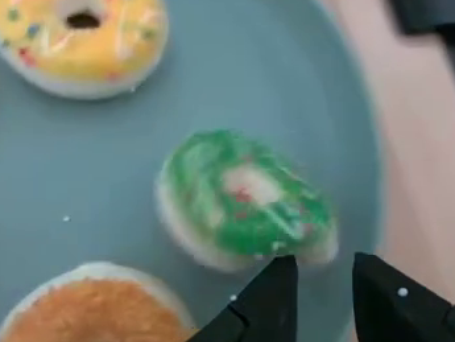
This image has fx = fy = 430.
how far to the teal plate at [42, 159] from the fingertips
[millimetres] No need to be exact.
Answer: Roughly 88 mm.
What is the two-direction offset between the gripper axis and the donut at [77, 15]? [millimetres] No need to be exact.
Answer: 73 mm to the left, then 62 mm up.
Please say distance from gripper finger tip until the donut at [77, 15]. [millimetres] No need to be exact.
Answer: Roughly 106 mm.
